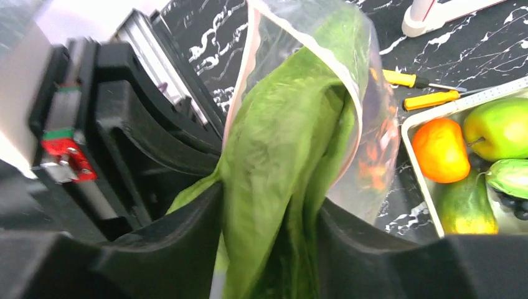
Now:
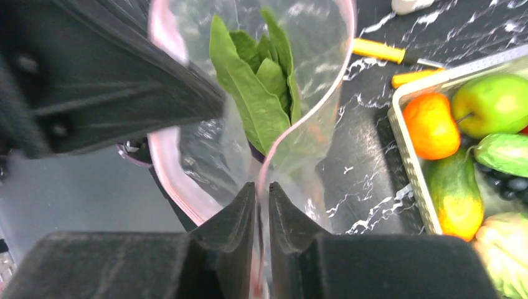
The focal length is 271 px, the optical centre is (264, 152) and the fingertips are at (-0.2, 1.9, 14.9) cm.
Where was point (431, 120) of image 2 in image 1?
[440, 149]
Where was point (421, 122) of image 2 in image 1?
[429, 151]
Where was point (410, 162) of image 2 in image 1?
[420, 186]
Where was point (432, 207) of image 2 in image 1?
[441, 231]
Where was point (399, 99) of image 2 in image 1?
[408, 129]
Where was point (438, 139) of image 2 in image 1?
[446, 166]
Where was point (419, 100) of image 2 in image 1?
[428, 128]
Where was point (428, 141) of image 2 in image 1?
[437, 168]
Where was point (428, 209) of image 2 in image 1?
[438, 232]
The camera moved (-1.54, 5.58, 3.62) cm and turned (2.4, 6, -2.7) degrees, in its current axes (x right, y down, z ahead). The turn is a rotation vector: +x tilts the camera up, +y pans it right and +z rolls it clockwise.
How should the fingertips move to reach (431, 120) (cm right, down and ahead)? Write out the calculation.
In image 1: (440, 149)
Lens distortion: small
Without the rotation = (440, 149) rotated by (-2.4, -6, 2.7) degrees = (402, 167)
Shift in y = 167 - 120 = 47 px
Pixels from centre = 167 - 152 = 15 px
Depth = (focal length * move down - pixels from centre * move ahead) / shift = (271 * 5.58 - 15 * 3.62) / 47 = (1512.18 - 54.3) / 47 = 1457.88 / 47 = 31.0 cm
Right of the camera ~ 19.3 cm
Down from the camera ~ -3.7 cm
Offset = (right, down, depth) - fingertips = (19.3, -3.7, 31.0) - (-0.2, 1.9, 14.9) = (19.5, -5.6, 16.1) cm
If I closed now, would that point be between the fingertips? no
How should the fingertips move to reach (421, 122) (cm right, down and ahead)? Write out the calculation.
In image 1: (429, 151)
Lens distortion: small
Without the rotation = (429, 151) rotated by (-2.4, -6, 2.7) degrees = (392, 169)
Shift in y = 169 - 122 = 47 px
Pixels from centre = 169 - 152 = 17 px
Depth = (focal length * move down - pixels from centre * move ahead) / shift = (271 * 5.58 - 17 * 3.62) / 47 = (1512.18 - 61.54) / 47 = 1450.64 / 47 = 30.9 cm
Right of the camera ~ 18.1 cm
Down from the camera ~ -3.4 cm
Offset = (right, down, depth) - fingertips = (18.1, -3.4, 30.9) - (-0.2, 1.9, 14.9) = (18.3, -5.3, 16.0) cm
If I closed now, would that point be between the fingertips? no
